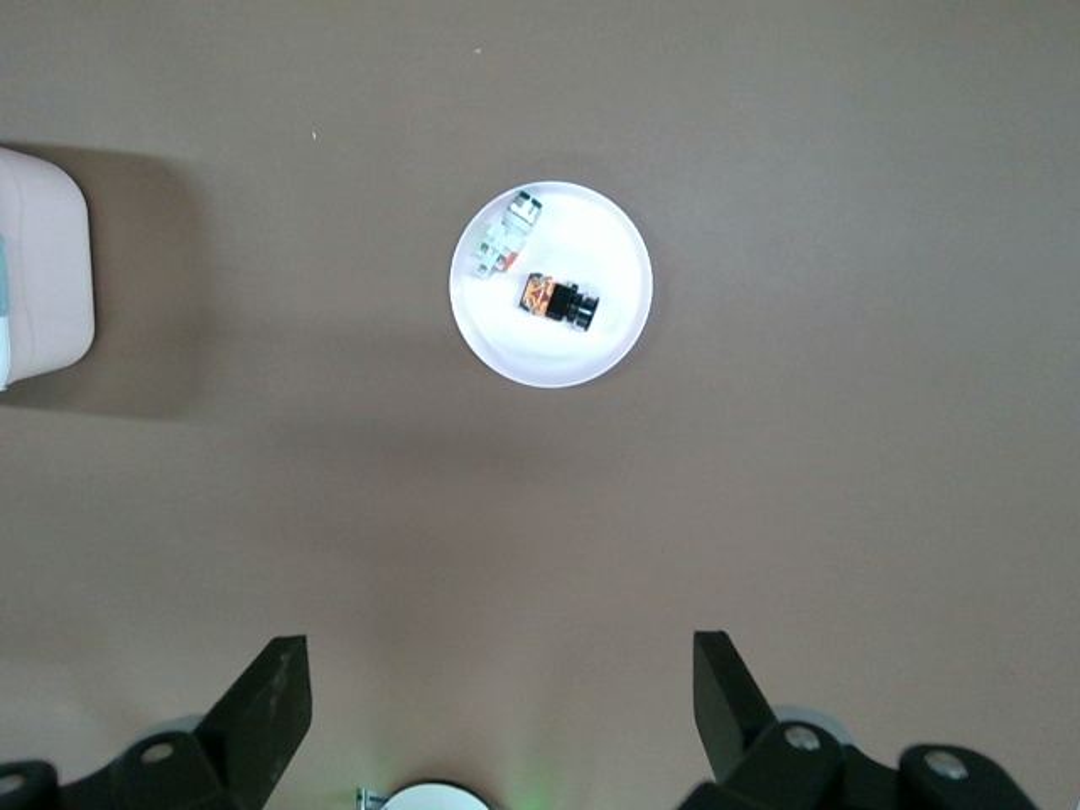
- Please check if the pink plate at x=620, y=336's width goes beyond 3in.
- yes
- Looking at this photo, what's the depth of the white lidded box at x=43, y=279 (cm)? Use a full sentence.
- The white lidded box at x=43, y=279 is at a depth of 55.3cm.
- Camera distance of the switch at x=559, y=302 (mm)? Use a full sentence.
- In this image, the depth of the switch at x=559, y=302 is roughly 584mm.
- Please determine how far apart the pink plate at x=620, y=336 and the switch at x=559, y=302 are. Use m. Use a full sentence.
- From the pink plate at x=620, y=336 to the switch at x=559, y=302 it is 0.067m.
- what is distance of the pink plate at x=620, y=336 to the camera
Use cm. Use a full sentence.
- Looking through the camera, the pink plate at x=620, y=336 is about 60.8cm away.
